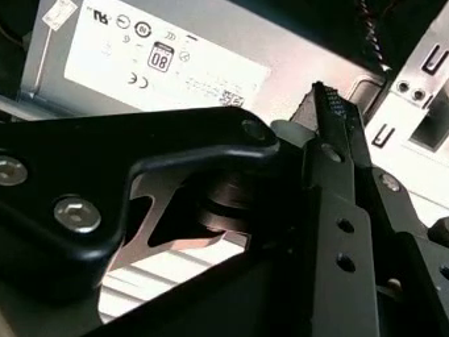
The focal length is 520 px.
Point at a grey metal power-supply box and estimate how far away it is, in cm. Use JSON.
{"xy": [173, 9], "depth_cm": 20.4}
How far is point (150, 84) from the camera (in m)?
0.221
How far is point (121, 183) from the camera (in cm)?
8.5
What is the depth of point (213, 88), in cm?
22.1
